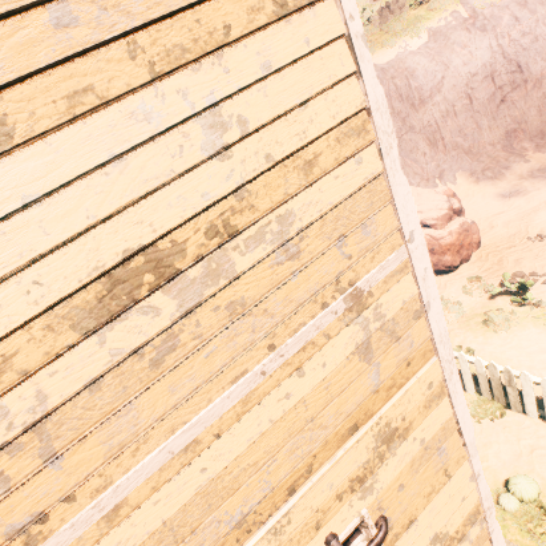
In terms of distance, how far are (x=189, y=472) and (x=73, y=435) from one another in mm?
750

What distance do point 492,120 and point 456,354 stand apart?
11.1m

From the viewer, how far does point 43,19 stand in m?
1.67

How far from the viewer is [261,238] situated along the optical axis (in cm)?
244

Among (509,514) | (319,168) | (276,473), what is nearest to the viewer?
(319,168)

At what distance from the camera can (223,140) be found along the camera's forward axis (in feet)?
7.23

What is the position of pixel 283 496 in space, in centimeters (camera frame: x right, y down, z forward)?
(6, 153, 288)

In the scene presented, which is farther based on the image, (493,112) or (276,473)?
(493,112)

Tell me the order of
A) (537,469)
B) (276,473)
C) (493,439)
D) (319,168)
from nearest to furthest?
(319,168) → (276,473) → (537,469) → (493,439)

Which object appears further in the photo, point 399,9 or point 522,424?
point 399,9

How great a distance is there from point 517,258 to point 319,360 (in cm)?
989

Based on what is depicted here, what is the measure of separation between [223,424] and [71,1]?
7.32ft

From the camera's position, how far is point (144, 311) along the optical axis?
6.88ft

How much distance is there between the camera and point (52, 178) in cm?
176

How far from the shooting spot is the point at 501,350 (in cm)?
866

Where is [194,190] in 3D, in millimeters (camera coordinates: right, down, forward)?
(-410, -419, 2157)

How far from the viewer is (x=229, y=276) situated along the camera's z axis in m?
2.35

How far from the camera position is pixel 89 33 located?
1766 mm

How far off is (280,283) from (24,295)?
1386mm

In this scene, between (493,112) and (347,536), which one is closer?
(347,536)

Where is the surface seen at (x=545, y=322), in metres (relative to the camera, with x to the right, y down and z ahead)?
(5.23, 0.98, 8.87)

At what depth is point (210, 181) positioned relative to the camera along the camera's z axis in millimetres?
2203

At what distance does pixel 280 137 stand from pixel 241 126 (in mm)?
264
